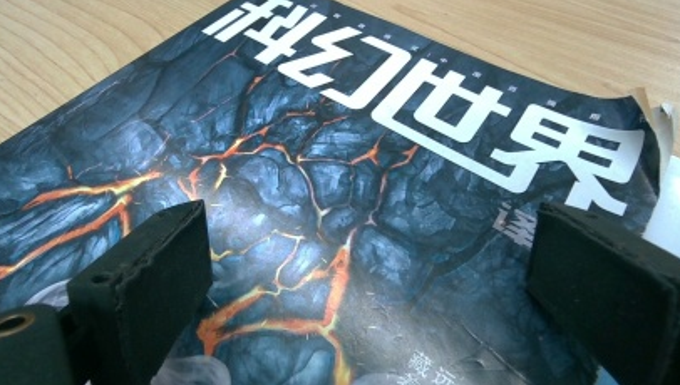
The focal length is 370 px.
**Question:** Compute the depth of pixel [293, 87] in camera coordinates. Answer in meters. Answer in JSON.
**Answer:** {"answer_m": 0.138}

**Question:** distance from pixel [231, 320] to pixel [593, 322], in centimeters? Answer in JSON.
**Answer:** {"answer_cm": 7.9}

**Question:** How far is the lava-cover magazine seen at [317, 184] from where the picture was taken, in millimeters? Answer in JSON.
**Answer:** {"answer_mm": 114}

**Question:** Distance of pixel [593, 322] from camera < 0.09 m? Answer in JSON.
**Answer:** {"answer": true}

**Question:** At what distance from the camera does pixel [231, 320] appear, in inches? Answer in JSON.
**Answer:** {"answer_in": 3.6}

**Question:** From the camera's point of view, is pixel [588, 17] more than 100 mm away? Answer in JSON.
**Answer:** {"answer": true}

